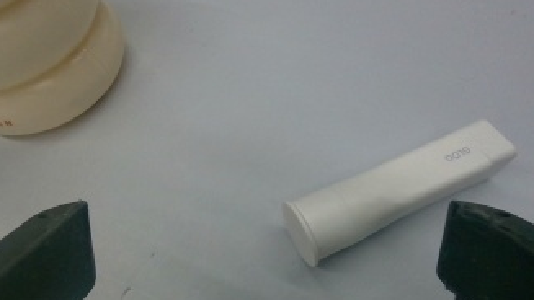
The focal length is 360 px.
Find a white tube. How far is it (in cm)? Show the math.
Location: (397, 186)
Opposite edges: (291, 238), (499, 133)
Span in the image = sqrt((499 - 291)^2 + (238 - 133)^2) = 233 px
Physical span ≈ 8.6 cm
Distance from the camera = focal length * physical span / span in the image = 360 * 8.6 / 233 = 13.3 cm
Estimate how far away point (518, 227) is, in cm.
7.0
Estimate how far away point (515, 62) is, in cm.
17.2
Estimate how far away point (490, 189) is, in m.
0.14
